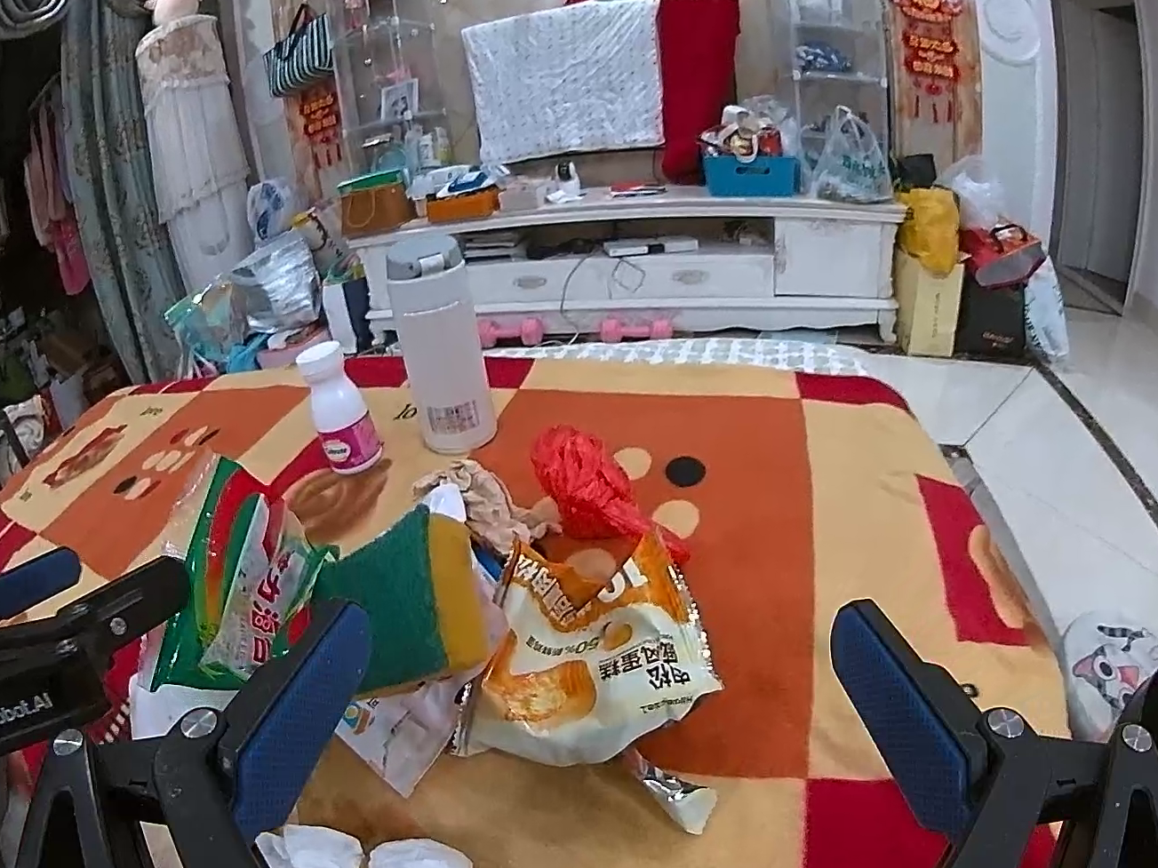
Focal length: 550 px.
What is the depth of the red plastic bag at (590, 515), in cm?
34.2
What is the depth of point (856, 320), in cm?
165.6
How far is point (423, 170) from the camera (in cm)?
189.3
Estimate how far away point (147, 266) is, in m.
1.766
